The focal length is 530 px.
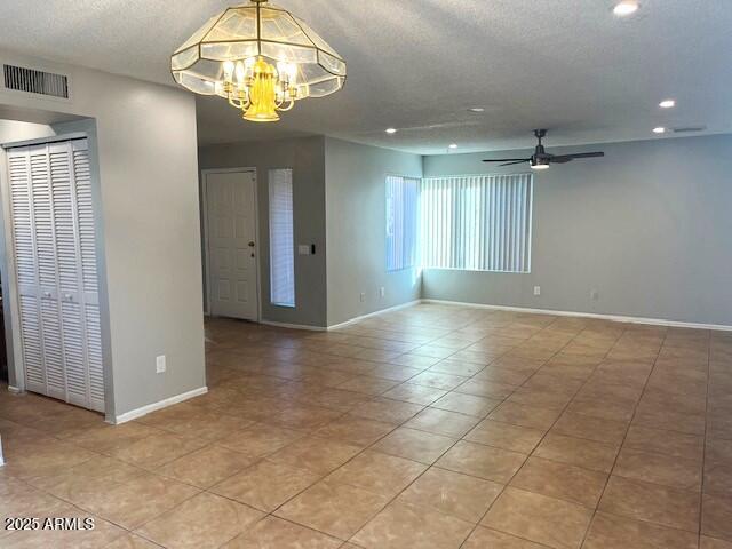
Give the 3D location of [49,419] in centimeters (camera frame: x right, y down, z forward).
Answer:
(-231, 106, 386)

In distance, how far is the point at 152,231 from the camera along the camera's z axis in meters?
3.90

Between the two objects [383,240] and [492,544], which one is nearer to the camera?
[492,544]

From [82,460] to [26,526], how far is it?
27.0 inches

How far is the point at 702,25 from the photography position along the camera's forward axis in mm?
2709

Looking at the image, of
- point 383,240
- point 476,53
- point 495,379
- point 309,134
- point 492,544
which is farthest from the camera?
point 383,240

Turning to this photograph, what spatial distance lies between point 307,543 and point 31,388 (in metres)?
3.26

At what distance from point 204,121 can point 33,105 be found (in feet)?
7.50

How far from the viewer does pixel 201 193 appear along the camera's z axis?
25.2 feet

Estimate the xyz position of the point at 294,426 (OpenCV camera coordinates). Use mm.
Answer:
(-505, 1070, 3736)

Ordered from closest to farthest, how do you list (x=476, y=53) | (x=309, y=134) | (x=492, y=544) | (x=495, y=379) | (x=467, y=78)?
1. (x=492, y=544)
2. (x=476, y=53)
3. (x=467, y=78)
4. (x=495, y=379)
5. (x=309, y=134)

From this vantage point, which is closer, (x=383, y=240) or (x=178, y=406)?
(x=178, y=406)

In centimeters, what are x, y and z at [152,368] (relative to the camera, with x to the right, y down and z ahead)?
(-161, 71, 398)

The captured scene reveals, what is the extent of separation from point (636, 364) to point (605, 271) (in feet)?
7.87

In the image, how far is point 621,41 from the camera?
2.95 meters

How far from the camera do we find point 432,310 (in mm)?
8203

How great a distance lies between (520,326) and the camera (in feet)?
23.1

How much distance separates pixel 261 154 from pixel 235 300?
207 centimetres

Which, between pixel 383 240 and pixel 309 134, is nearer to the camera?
pixel 309 134

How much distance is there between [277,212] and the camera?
7.02 m

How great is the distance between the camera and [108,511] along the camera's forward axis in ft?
8.70

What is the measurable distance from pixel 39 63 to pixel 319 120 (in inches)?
105

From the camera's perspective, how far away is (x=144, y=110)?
381 centimetres
